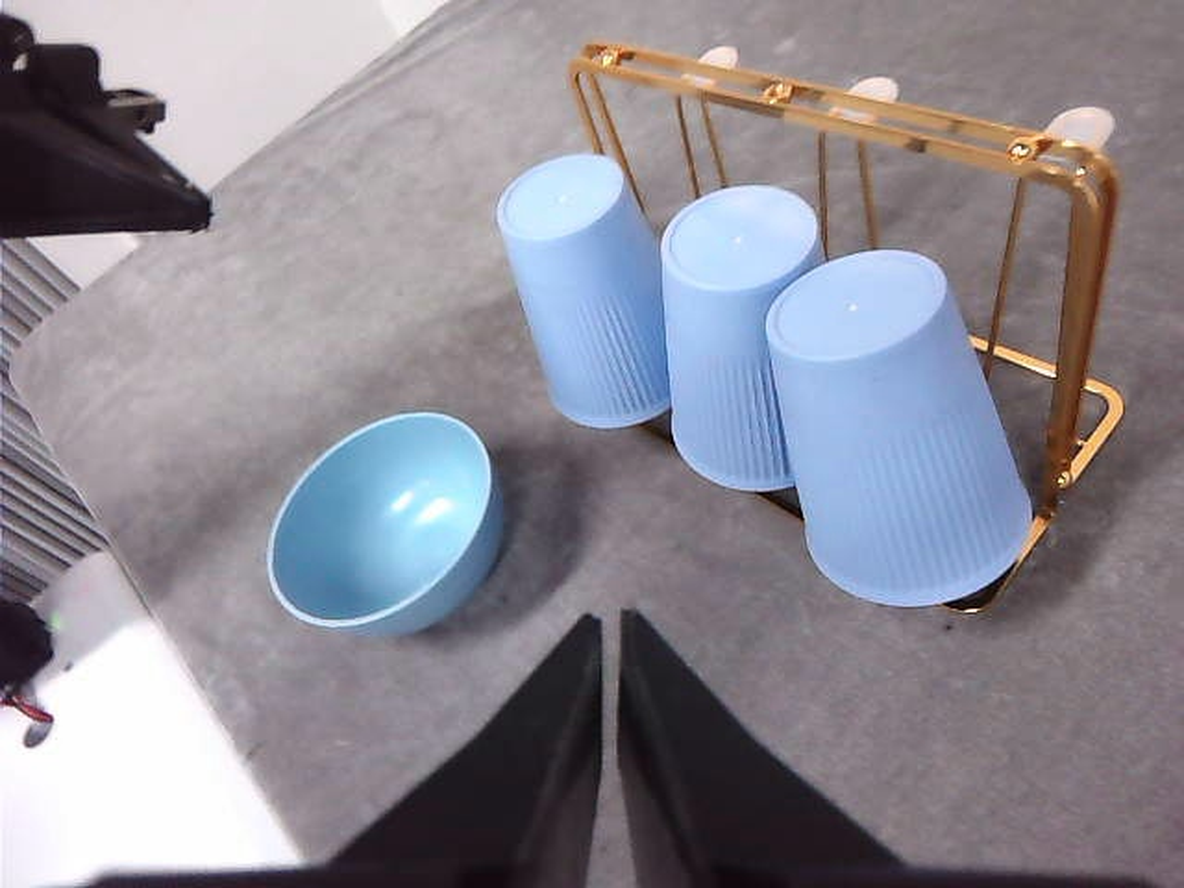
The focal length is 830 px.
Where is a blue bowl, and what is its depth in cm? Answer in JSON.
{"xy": [385, 524], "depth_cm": 45.2}
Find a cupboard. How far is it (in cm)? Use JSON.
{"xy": [1083, 282], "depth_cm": 25.0}
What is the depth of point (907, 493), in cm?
26.8
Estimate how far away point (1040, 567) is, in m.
0.34
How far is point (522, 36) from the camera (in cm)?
77.4
